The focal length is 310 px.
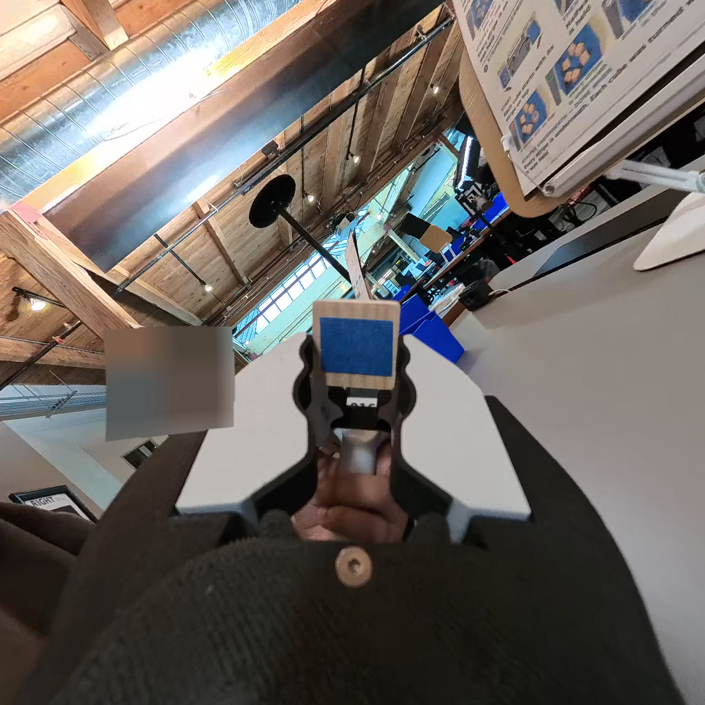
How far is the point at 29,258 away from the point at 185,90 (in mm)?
1458

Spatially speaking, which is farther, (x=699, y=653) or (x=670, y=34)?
(x=670, y=34)

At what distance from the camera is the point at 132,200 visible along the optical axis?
2.174m

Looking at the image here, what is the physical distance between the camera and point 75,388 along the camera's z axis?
4.347 metres

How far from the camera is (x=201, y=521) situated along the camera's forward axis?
60mm

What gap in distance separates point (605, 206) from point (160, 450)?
10.566 ft

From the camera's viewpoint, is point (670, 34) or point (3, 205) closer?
point (670, 34)

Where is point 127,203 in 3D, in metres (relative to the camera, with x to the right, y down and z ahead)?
(-1.556, -1.027, 2.166)

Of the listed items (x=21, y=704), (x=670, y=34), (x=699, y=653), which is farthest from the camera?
(x=670, y=34)

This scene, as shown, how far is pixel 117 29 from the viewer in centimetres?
178.9

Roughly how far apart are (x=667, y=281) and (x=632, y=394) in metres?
0.153

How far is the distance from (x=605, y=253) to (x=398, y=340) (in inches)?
19.56

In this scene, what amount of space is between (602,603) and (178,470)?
84 mm

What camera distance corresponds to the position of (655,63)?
22.7 cm

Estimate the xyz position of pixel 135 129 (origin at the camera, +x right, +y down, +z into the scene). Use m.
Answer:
(-1.350, -1.389, 1.951)

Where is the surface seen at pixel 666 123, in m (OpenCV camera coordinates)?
(0.248, -0.180, 0.241)

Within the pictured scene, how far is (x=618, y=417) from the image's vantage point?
0.732 feet

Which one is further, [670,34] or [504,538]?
[670,34]

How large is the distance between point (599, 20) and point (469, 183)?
2060 mm

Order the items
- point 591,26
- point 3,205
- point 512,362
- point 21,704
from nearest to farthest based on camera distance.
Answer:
point 21,704 → point 591,26 → point 512,362 → point 3,205

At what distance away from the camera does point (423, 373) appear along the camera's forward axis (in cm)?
10.4

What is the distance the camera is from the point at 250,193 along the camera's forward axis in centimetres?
454.7

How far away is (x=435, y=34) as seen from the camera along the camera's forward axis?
418.5 cm
